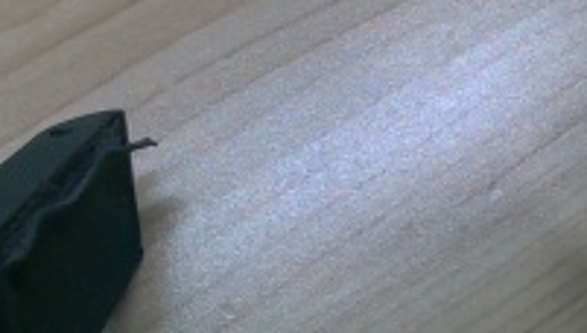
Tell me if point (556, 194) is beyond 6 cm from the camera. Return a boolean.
true
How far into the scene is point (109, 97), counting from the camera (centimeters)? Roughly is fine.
11
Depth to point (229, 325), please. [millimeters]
101
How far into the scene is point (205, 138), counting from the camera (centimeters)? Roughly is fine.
11
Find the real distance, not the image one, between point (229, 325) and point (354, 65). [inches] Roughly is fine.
2
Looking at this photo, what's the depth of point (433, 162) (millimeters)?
111
